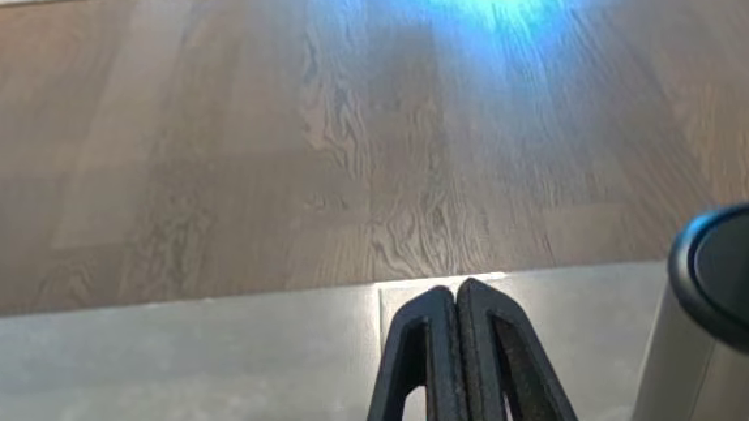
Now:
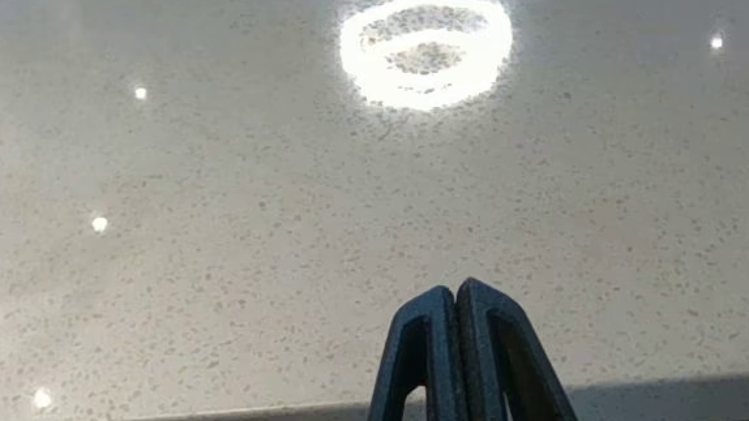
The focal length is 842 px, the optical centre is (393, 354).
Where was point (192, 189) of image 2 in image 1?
out of view
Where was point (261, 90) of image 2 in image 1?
out of view
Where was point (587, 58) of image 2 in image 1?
out of view
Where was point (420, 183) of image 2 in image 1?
out of view
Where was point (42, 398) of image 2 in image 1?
out of view
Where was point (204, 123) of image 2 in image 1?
out of view
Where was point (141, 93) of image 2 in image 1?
out of view
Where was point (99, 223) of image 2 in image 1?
out of view
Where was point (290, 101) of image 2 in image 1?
out of view
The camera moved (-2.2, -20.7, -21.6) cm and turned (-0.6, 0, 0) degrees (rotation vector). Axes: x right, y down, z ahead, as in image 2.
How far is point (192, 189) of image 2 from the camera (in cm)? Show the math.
In image 1: out of view, so can't triangulate
Depth ~ 49.3 cm
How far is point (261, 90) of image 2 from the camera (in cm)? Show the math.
In image 1: out of view, so can't triangulate
Depth ~ 55.5 cm
